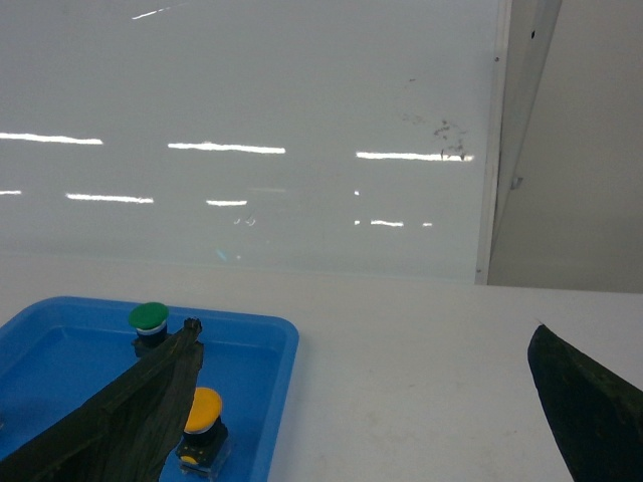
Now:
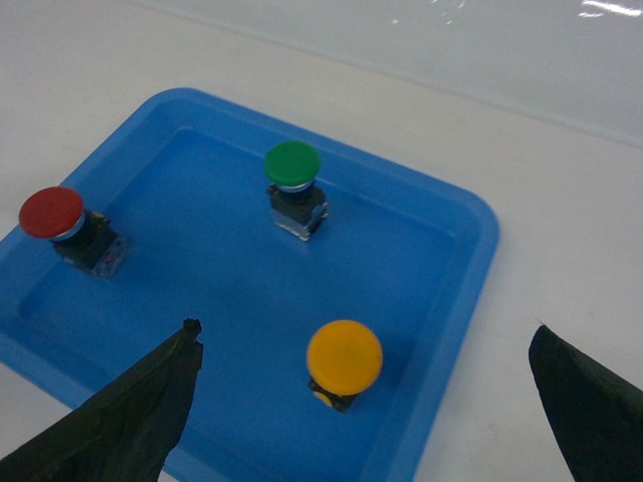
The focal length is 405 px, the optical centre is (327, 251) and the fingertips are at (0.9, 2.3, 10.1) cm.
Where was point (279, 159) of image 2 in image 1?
[138, 313]
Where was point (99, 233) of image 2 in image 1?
out of view
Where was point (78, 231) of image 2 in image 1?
out of view
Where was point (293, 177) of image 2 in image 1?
[150, 322]
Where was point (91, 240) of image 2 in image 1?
out of view
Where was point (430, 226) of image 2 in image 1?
[256, 347]
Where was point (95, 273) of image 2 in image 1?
out of view
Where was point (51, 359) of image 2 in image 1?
out of view
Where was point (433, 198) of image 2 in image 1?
[253, 327]
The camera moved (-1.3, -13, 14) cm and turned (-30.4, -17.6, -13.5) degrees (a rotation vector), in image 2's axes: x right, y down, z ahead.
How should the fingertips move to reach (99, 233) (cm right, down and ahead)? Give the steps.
Match in image 1: out of view, so can't triangulate
Depth by eye ≈ 28.5 cm
Right of the camera = (x − centre x) × depth / focal length = (99 − 327) × 28.5 / 405 = -16.0 cm
Down from the camera = (y − centre y) × depth / focal length = (233 − 251) × 28.5 / 405 = -1.3 cm
Offset = (right, down, depth) − fingertips = (-16.0, -1.3, 28.5) − (0.9, 2.3, 10.1) = (-16.9, -3.6, 18.4) cm
Between the fingers? no
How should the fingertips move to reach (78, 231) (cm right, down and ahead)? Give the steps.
Match in image 1: out of view, so can't triangulate
Depth by eye ≈ 26.7 cm
Right of the camera = (x − centre x) × depth / focal length = (78 − 327) × 26.7 / 405 = -16.4 cm
Down from the camera = (y − centre y) × depth / focal length = (231 − 251) × 26.7 / 405 = -1.3 cm
Offset = (right, down, depth) − fingertips = (-16.4, -1.3, 26.7) − (0.9, 2.3, 10.1) = (-17.3, -3.6, 16.6) cm
Between the fingers? no
